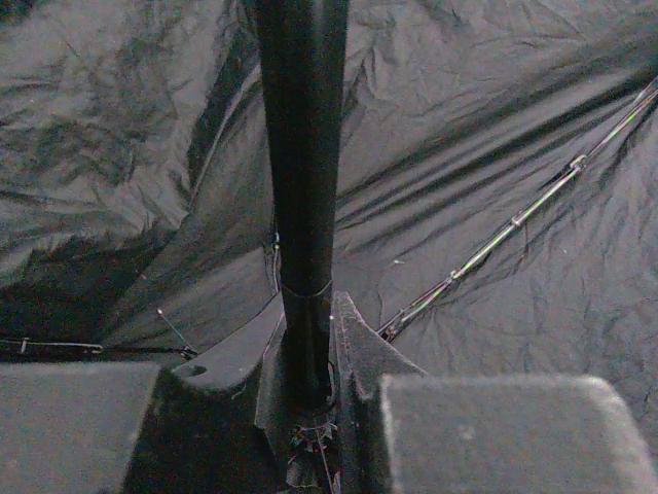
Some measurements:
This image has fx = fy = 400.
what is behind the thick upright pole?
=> there's wrinkled dark fabric behind it.
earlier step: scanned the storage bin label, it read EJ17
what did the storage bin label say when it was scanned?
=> the storage bin label said EJ17.
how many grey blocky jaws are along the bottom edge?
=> two jaws
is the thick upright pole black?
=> yes, the thick upright pole is black.
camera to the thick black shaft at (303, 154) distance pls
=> The thick black shaft at (303, 154) has a depth from the camera of 6.0 cm.
